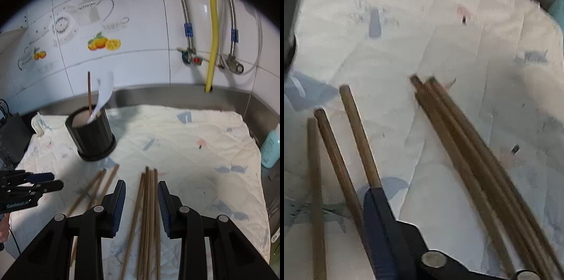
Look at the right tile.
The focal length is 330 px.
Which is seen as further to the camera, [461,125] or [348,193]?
[461,125]

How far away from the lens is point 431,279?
0.080 meters

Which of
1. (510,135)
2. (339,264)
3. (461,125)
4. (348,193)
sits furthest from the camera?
(510,135)

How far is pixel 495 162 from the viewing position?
0.288 m

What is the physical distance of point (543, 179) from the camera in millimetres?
314

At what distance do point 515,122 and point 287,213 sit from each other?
240mm

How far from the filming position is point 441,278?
0.079 metres

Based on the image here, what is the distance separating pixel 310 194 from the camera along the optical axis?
7.83 inches

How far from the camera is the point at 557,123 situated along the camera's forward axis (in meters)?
0.376

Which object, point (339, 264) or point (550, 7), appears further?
point (550, 7)

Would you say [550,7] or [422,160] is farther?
[550,7]

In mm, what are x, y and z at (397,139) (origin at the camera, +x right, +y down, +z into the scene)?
(-21, 0, 255)

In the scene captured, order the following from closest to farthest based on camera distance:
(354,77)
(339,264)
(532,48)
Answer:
1. (339,264)
2. (354,77)
3. (532,48)

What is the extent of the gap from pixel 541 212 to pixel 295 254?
0.221 meters

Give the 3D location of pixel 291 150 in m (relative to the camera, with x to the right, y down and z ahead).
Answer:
(-0.088, 0.008, 0.208)

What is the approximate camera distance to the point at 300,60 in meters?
0.249

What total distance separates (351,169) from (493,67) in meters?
0.223

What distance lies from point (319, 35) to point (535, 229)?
0.849 ft

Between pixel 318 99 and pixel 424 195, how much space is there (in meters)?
0.109

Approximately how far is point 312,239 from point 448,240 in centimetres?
9.7

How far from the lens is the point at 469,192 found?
0.863 feet

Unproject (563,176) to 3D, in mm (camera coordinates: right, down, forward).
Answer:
(155, 41, 332)

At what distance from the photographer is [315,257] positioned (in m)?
0.181
